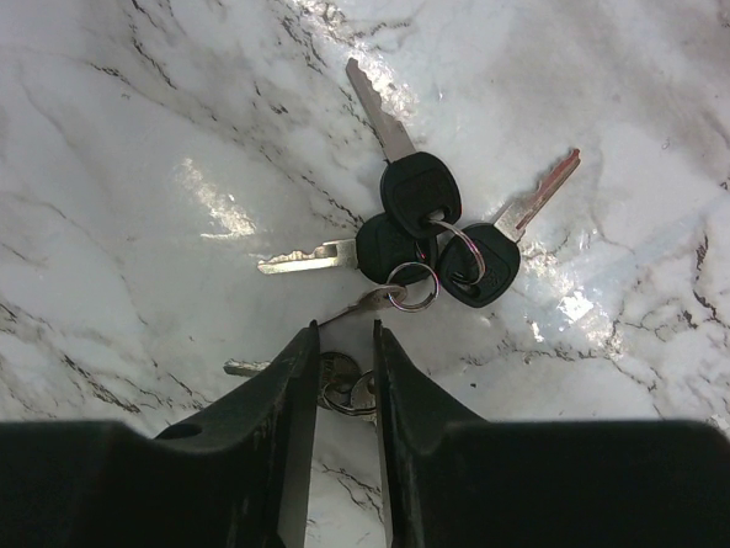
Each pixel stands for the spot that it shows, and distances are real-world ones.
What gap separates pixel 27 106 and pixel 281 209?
81mm

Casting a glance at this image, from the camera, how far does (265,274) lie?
150mm

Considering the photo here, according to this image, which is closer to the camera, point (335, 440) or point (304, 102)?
point (304, 102)

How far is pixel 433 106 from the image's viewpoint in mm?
138

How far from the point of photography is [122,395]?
0.529 feet

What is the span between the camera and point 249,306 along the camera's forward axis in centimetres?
15.3

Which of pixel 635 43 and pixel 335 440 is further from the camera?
pixel 335 440

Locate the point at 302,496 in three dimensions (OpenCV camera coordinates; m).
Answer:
(-0.014, 0.049, 0.106)

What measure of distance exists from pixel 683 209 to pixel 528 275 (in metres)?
0.05

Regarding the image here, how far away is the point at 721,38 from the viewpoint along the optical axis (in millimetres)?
131

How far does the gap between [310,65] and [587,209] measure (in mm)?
91

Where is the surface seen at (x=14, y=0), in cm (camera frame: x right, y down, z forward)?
(-10.0, -7.8, 13.6)

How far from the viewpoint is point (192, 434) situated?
0.233 ft

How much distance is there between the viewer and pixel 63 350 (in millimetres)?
159

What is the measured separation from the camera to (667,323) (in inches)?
5.86

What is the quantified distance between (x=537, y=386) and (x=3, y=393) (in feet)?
0.59

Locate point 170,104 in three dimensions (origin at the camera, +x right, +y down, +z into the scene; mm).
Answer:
(-57, -50, 141)

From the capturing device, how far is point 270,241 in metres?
0.15

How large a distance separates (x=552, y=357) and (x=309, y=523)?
0.10 m

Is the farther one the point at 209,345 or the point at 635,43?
the point at 209,345

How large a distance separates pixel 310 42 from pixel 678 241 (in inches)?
4.84
